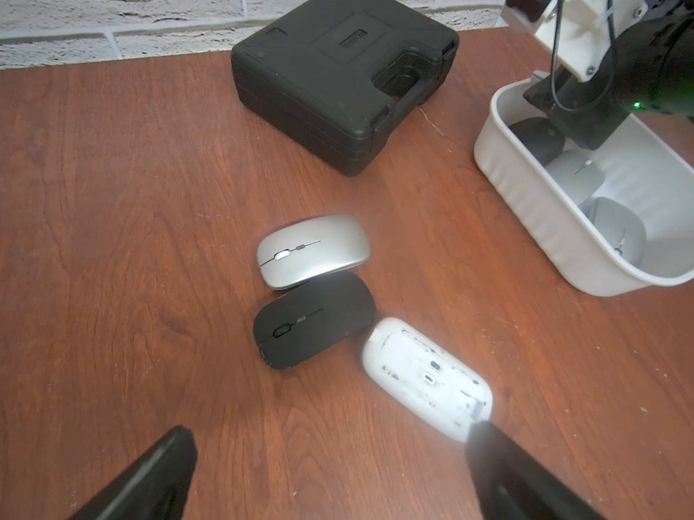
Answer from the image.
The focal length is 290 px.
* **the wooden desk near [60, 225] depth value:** 282 millimeters
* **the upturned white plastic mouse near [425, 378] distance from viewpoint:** 237 millimeters
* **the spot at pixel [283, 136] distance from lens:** 364 millimeters
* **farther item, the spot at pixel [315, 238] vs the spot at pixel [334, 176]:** The spot at pixel [334, 176]
